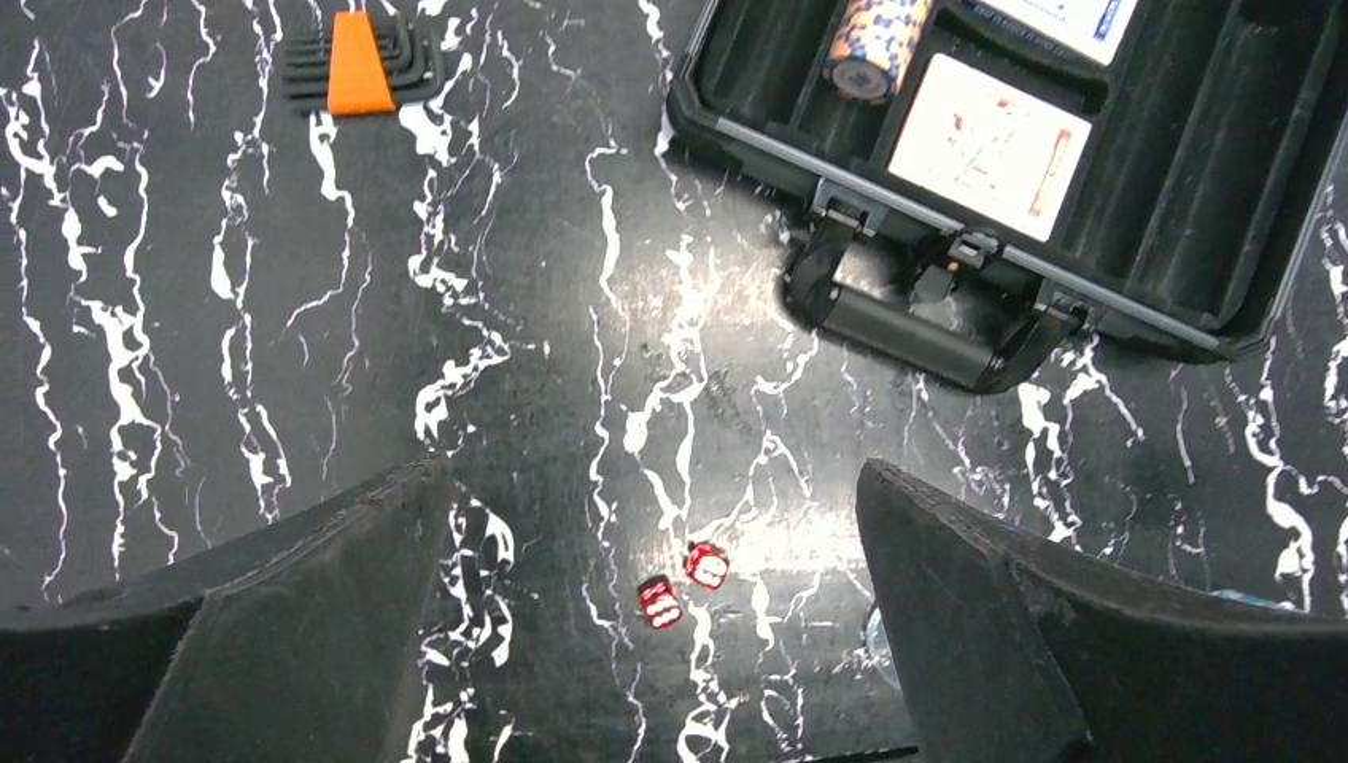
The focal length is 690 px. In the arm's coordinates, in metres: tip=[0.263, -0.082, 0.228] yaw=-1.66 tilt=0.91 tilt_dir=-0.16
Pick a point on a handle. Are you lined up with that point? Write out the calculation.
Handle: pixel (984, 369)
Going straight down, the gripper lands at: (621, 435)
Error right in the picture ≈ 0.187 m
Error up in the picture ≈ 0.035 m
Picture right, in the arm's axes = (cos(yaw), sin(yaw)) = (cos(-1.66), sin(-1.66)) = (-0.089, -0.996)
Picture up, in the arm's axes = (-sin(yaw), cos(yaw)) = (0.996, -0.089)
Move = error right * picture right + error up * picture up = 0.187 * (-0.089, -0.996) + 0.035 * (0.996, -0.089) = (0.018, -0.189) m
Goal = tip + move = (0.263, -0.082) + (0.018, -0.189) = (0.281, -0.271) m
Length of the move = sqrt(0.018^2 + (-0.189)^2) = 0.190 m
Lined up (within 0.02 m)? 0.190 >= 0.02, so no
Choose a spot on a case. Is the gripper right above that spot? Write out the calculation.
Case: pixel (1158, 269)
Going straight down, the gripper lands at: (621, 435)
Error right in the picture ≈ 0.293 m
Error up in the picture ≈ 0.090 m
Picture right, in the arm's axes = (cos(yaw), sin(yaw)) = (cos(-1.66), sin(-1.66)) = (-0.089, -0.996)
Picture up, in the arm's axes = (-sin(yaw), cos(yaw)) = (0.996, -0.089)
Move = error right * picture right + error up * picture up = 0.293 * (-0.089, -0.996) + 0.090 * (0.996, -0.089) = (0.064, -0.300) m
Goal = tip + move = (0.263, -0.082) + (0.064, -0.300) = (0.327, -0.382) m
Length of the move = sqrt(0.064^2 + (-0.300)^2) = 0.307 m
Lined up (within 0.02 m)? 0.307 >= 0.02, so no
